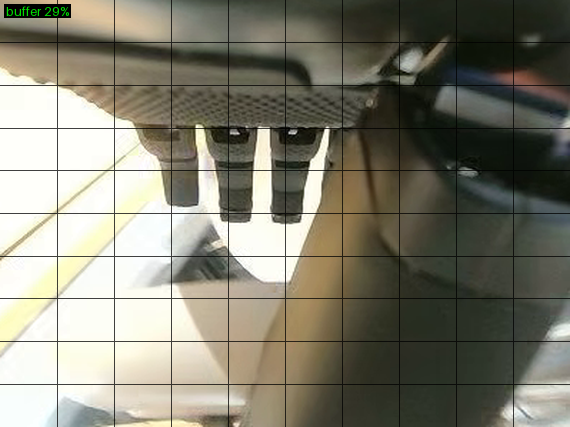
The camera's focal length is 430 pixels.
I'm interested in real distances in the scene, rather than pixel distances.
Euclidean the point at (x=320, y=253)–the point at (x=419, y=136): 2.1 cm.
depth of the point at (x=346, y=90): 6.8 cm.
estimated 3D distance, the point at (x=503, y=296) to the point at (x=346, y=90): 3.7 cm.
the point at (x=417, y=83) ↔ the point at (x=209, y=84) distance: 3.3 cm.
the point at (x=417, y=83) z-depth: 5.7 cm.
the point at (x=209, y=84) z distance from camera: 7.2 cm.
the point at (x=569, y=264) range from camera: 5.3 cm.
